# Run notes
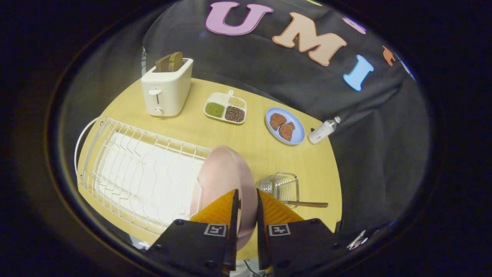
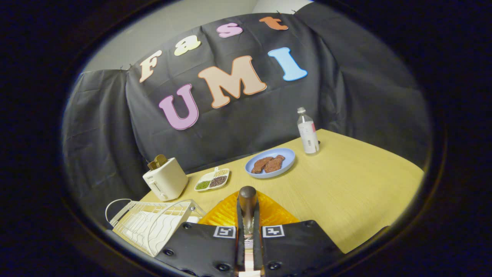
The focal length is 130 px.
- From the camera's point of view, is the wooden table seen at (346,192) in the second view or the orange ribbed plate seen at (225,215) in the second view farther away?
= wooden table
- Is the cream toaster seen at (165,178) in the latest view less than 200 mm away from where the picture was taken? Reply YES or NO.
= NO
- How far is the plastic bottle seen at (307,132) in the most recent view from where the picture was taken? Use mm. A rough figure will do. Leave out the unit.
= 390
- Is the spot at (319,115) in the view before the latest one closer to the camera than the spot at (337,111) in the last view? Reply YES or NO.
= NO
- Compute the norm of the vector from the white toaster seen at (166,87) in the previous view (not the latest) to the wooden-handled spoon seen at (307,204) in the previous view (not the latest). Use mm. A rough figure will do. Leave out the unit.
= 469
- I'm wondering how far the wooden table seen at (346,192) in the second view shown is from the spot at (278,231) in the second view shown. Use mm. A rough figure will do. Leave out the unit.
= 255
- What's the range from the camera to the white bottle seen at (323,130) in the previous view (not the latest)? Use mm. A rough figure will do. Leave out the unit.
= 470
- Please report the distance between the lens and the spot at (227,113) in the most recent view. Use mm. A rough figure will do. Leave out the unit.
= 728
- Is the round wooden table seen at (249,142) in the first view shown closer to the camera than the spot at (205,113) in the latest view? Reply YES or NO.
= YES
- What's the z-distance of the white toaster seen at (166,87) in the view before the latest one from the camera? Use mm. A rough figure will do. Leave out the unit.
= 246
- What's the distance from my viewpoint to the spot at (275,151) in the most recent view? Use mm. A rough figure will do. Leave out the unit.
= 533
